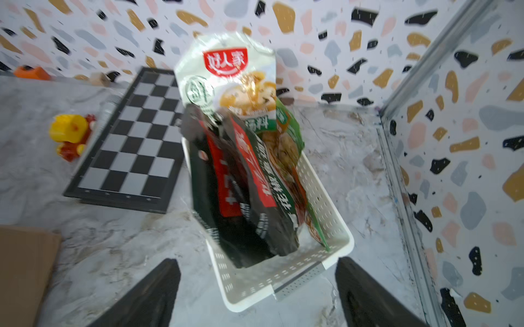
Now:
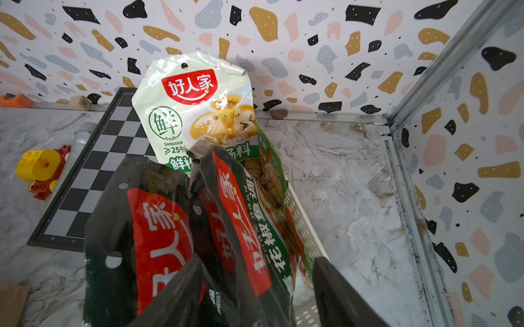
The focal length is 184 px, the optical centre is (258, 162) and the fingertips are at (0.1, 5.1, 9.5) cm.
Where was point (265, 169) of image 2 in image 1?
[279, 139]
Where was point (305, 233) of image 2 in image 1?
[313, 192]
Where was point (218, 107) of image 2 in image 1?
[246, 82]
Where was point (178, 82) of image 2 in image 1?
[215, 56]
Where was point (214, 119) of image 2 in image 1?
[241, 92]
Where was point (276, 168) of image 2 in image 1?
[293, 134]
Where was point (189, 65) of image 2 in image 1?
[228, 42]
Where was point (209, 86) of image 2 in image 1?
[241, 63]
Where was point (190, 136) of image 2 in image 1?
[220, 105]
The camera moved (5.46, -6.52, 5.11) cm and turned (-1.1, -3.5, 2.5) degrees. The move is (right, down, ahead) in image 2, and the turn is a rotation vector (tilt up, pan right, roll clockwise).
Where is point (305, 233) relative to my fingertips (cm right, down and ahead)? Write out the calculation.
Match in image 1: (313, 192)
Lens distortion: small
Corrected for the turn = (313, 192) rotated by (1.1, 3.5, -2.5) degrees = (327, 186)
Parallax in y = 186 - 233 = -47 px
Pixels from centre = 186 - 162 = 24 px
Depth = (focal length * move down - pixels from centre * move ahead) / parallax = (184 * (-6.52) - 24 * 5.11) / (-47) = (-1199.68 - 122.64) / (-47) = -1322.32 / (-47) = 28.1 cm
Right of the camera ≈ 7.3 cm
Down from the camera ≈ 10.2 cm
Offset = (right, down, depth) - fingertips = (7.3, 10.2, 28.1) - (0.1, 5.1, 9.5) = (7.2, 5.1, 18.6) cm
Between the fingers? no
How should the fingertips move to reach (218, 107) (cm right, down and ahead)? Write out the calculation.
Match in image 1: (246, 82)
Lens distortion: small
Corrected for the turn = (246, 82) rotated by (1.1, 3.5, -2.5) degrees = (254, 78)
Parallax in x = 254 - 218 = 36 px
Pixels from centre = 254 - 258 = -4 px
Depth = (focal length * move right - pixels from centre * move ahead) / parallax = (184 * 5.46 - (-4) * 5.11) / 36 = (1004.64 - (-20.44)) / 36 = 1025.08 / 36 = 28.5 cm
Right of the camera ≈ -6.1 cm
Down from the camera ≈ -8.0 cm
Offset = (right, down, depth) - fingertips = (-6.1, -8.0, 28.5) - (0.1, 5.1, 9.5) = (-6.2, -13.1, 19.0) cm
Between the fingers? no
